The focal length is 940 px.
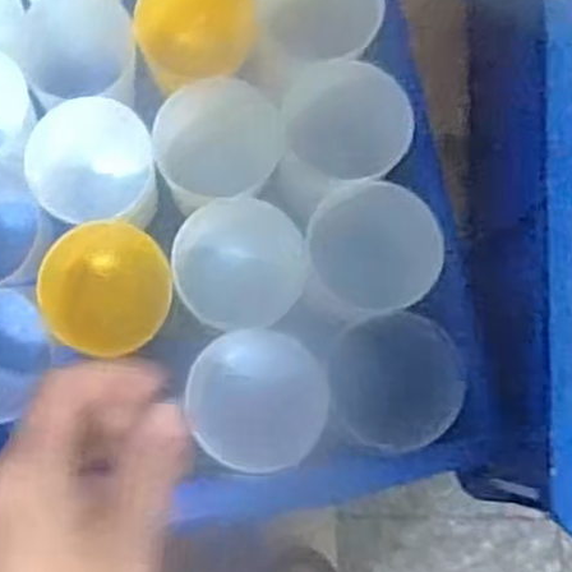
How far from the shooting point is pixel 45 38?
1.643 ft

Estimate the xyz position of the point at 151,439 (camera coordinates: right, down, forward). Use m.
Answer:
(-0.049, 0.055, 0.344)

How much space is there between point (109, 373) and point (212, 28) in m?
0.253

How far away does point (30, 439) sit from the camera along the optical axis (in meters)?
0.325

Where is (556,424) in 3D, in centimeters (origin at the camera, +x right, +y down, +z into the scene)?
(10.4, 5.3, 39.7)

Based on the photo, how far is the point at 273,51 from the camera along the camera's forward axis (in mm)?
480

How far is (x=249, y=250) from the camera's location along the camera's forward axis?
1.782 feet

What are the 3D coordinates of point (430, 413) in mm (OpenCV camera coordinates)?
(64, 56, 449)

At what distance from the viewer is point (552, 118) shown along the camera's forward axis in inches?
16.44

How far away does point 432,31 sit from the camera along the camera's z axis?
629 mm

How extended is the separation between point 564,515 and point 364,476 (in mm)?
93

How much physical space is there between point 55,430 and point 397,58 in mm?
265

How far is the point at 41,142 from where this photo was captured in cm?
45.0

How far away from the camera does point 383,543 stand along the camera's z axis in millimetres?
1360

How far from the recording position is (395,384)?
0.450m
